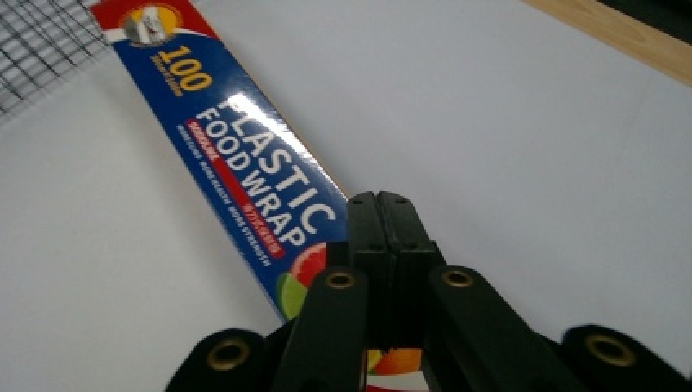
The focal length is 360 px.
Depth reading at the spot at (475,90)?
a: 41.0 centimeters b: 25.2 centimeters
b
Report the depth value at the spot at (673,301).
a: 8.1 centimeters b: 19.4 centimeters c: 5.2 centimeters d: 12.5 centimeters
b
I want to know how far the spot at (461,108) is from the camera.
a: 50.1 centimeters b: 24.6 centimeters c: 102.4 centimeters
b
I'd like to know the distance between the spot at (266,178) and the spot at (62,72).
a: 21.0 centimeters b: 38.5 centimeters
a
I'd like to know the distance between the spot at (475,90) and the spot at (544,57).
a: 3.5 centimeters b: 6.6 centimeters
b
